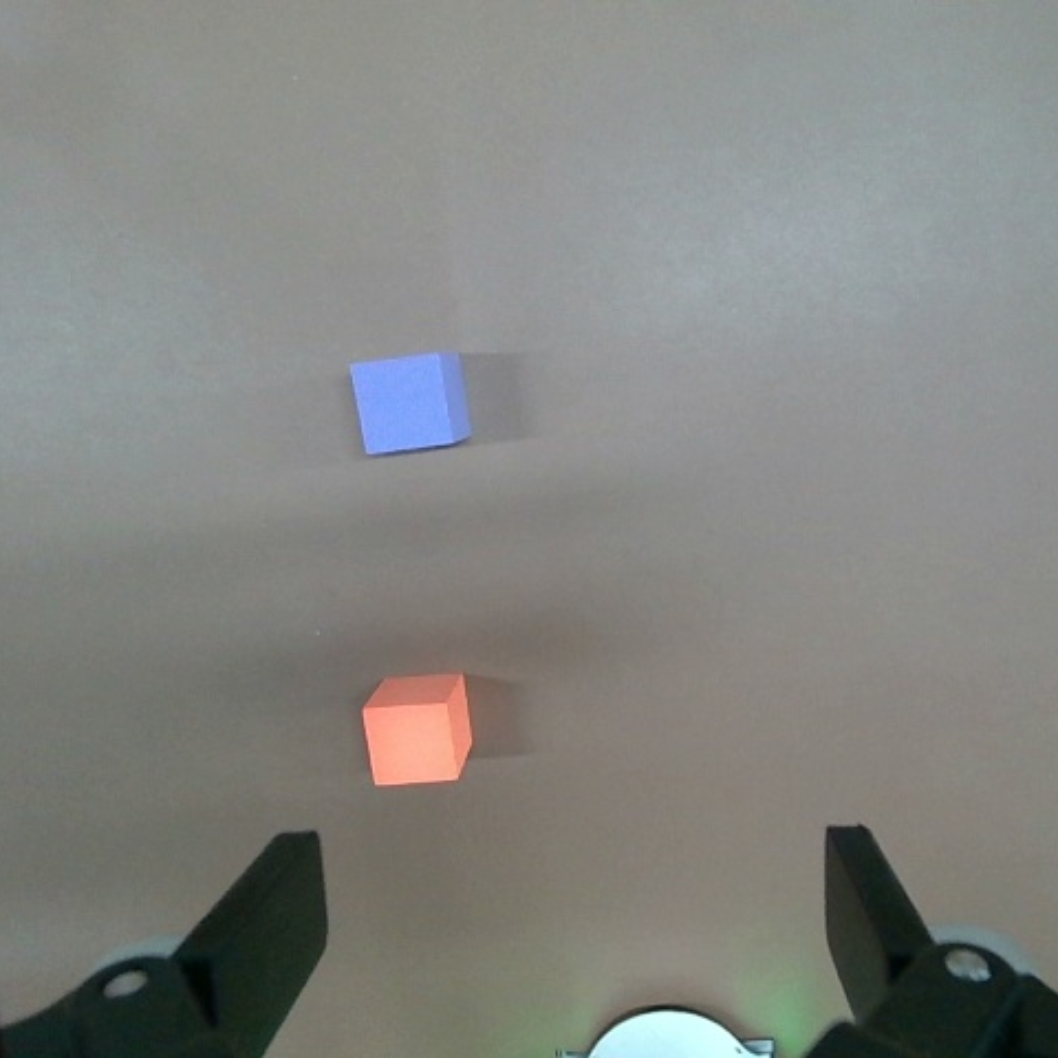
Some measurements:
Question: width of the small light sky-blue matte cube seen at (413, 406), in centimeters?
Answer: 7.0 cm

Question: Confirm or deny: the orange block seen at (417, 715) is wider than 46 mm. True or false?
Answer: True

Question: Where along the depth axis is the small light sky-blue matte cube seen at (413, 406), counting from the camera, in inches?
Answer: 22.1 in

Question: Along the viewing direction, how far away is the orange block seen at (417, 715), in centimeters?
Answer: 61.3 cm

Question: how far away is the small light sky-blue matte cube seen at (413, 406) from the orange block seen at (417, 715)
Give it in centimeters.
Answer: 22.0 cm

